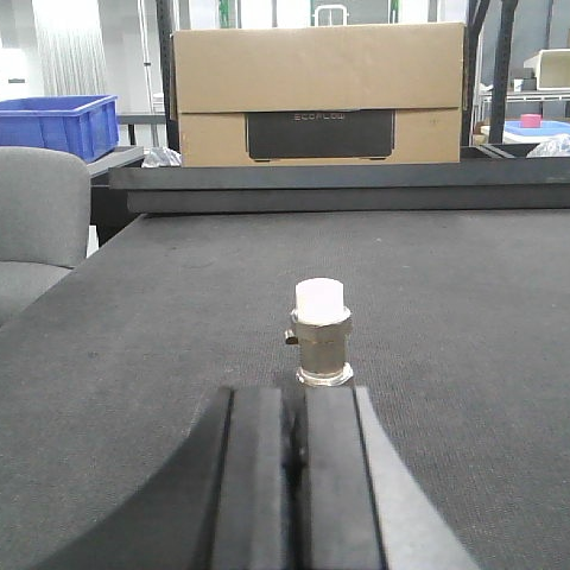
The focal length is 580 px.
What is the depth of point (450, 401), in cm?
42.1
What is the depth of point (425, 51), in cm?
88.3
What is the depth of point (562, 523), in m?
0.308
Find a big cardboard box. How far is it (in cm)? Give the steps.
Location: (339, 94)
Opposite edges: (177, 99), (461, 92)
Size in pixels = √((461 − 177)² + (99 − 92)²) = 284 px
Physical size ≈ 43.3 cm
Depth = focal length × physical size ÷ size in pixels = 580 × 43.3 ÷ 284 = 88.4 cm
